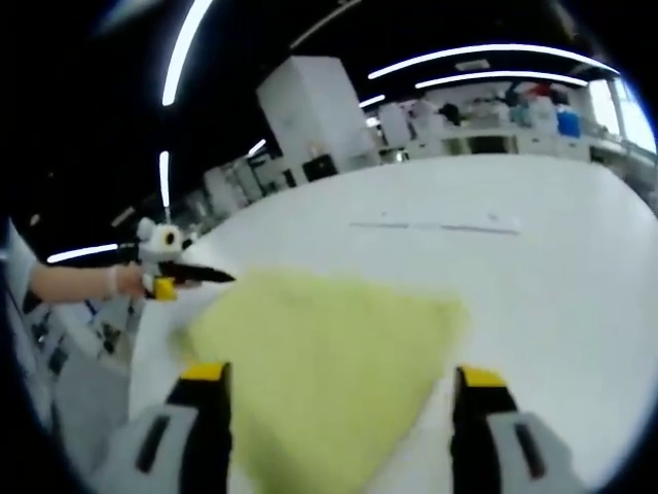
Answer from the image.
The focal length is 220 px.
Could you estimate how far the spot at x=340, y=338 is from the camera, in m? Roughly 0.19 meters.
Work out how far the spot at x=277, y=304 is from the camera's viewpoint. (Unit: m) Roughly 0.27 meters.
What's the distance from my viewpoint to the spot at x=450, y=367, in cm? Roughly 13 centimeters.
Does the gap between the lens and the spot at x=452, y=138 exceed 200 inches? No.
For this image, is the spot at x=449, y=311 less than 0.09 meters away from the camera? No.
